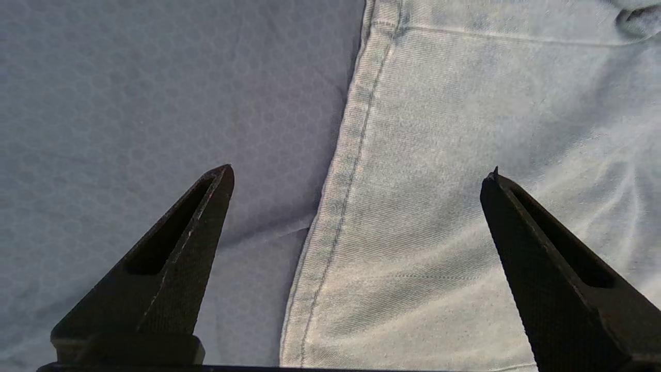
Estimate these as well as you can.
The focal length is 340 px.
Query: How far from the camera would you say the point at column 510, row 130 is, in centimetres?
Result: 22.2cm
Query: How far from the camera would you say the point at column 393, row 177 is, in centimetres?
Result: 21.0cm
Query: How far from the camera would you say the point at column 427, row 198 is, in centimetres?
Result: 21.9cm
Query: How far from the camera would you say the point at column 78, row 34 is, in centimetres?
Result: 15.5cm
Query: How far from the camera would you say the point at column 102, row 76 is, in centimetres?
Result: 16.1cm
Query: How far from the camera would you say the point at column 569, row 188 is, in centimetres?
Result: 24.8cm
